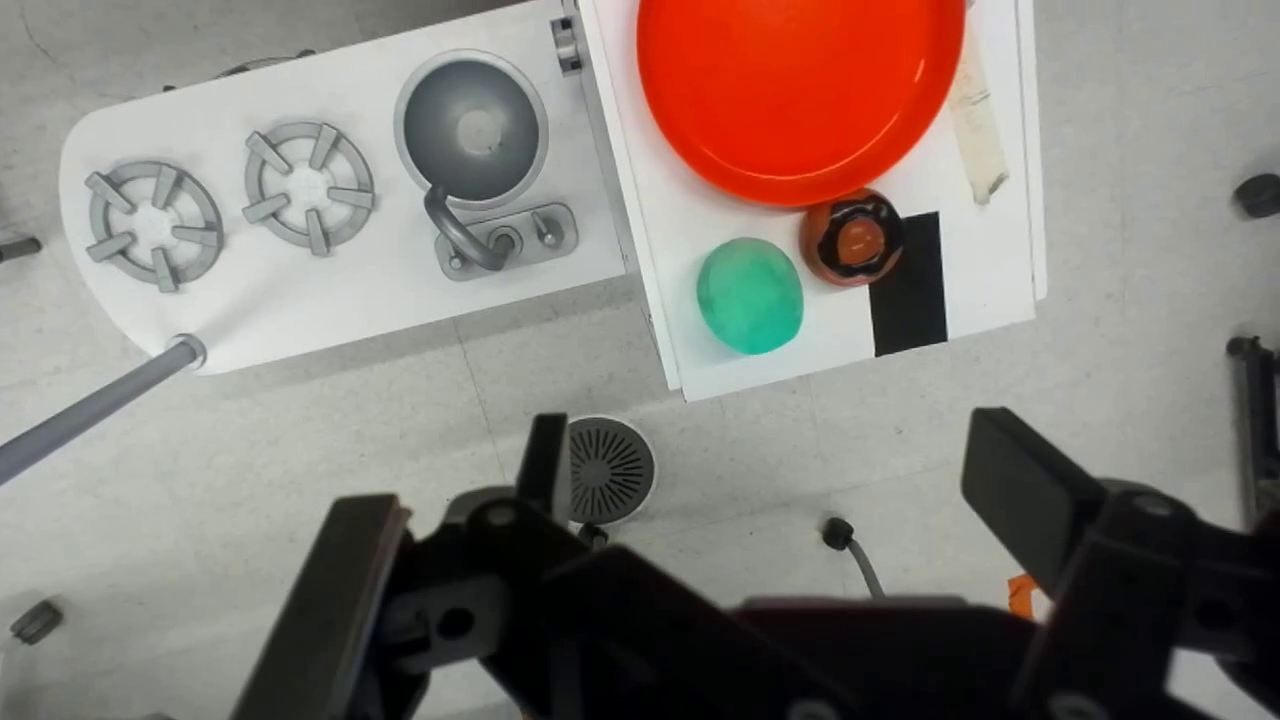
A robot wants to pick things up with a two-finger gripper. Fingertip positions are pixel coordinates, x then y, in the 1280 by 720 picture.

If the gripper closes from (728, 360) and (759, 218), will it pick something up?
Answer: Yes

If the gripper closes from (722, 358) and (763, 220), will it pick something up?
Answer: Yes

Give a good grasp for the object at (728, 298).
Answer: [[694, 338], [797, 241]]

